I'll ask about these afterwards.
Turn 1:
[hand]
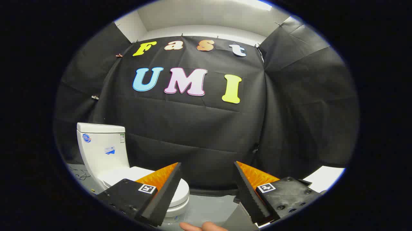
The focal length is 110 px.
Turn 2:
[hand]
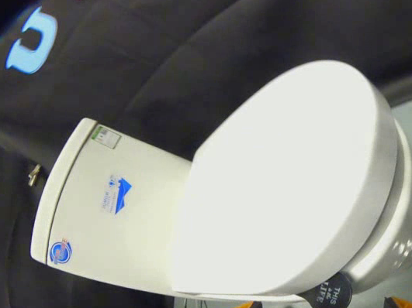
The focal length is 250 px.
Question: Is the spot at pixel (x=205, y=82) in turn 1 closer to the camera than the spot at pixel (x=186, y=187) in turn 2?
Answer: no

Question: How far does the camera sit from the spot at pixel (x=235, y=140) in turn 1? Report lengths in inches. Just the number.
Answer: 30.7

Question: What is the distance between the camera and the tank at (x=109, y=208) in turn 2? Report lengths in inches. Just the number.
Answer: 17.5

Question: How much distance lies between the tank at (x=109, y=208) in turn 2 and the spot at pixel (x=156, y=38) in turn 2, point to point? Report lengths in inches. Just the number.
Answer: 18.2

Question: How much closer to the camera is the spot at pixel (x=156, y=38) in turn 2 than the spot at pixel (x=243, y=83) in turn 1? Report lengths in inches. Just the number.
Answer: 9.6

